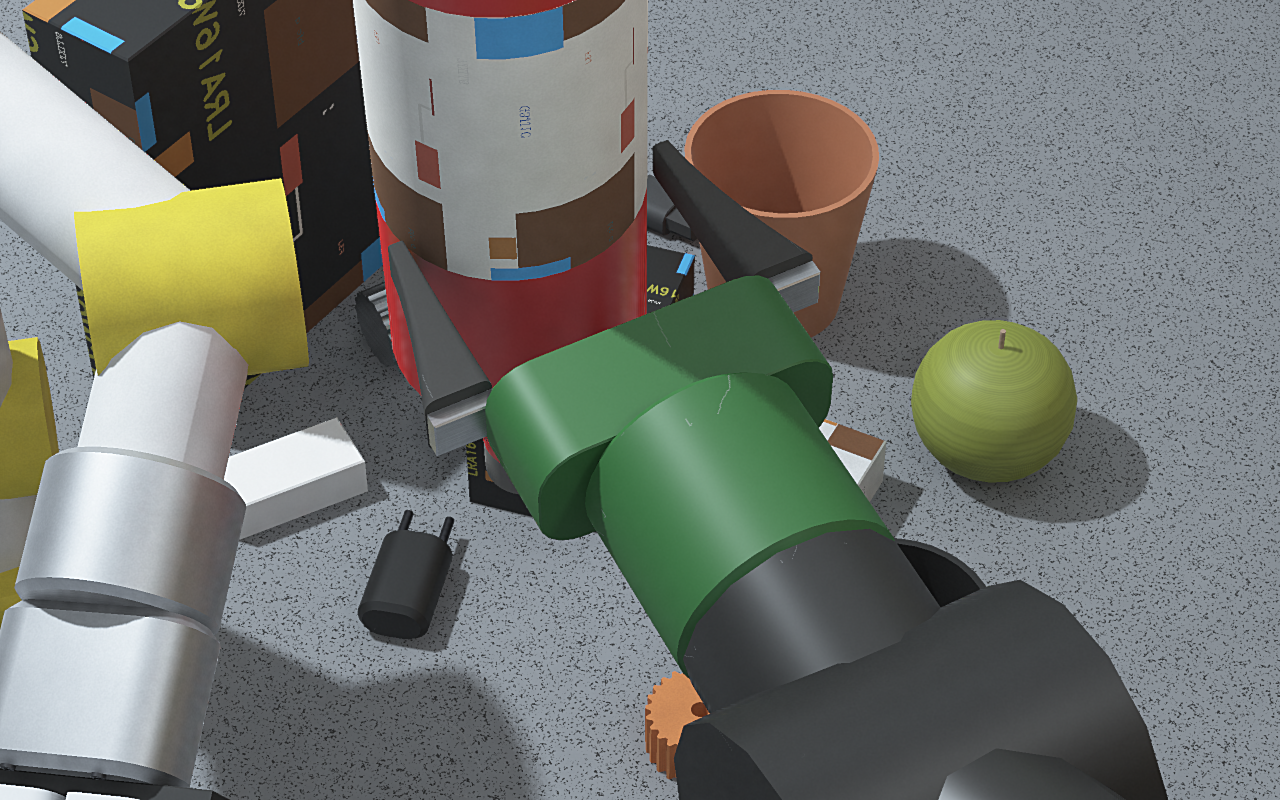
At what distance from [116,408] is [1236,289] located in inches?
25.71

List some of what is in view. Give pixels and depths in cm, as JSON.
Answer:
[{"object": "bottle", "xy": [510, 168], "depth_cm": 84.9}, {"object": "cup", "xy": [792, 175], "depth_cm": 138.3}]

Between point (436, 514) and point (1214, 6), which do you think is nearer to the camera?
point (436, 514)

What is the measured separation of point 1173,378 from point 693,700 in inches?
12.39

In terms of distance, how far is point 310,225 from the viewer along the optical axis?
4.388ft

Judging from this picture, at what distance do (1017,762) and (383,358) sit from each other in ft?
2.19

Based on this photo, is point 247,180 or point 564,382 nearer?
point 564,382

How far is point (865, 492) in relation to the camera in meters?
1.29

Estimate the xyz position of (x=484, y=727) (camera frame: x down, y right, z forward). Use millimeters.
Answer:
(139, -66, 1212)

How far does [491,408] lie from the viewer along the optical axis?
33.32 inches

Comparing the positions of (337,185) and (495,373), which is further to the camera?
(337,185)

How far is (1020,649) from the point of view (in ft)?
2.49

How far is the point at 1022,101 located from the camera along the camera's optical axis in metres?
1.50

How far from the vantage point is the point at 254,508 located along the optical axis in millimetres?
1275

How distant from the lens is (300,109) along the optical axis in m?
1.29

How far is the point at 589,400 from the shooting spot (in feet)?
2.74

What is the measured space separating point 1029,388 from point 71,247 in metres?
0.47

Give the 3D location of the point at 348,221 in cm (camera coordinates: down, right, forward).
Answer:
(-8.5, -14.0, 136.5)
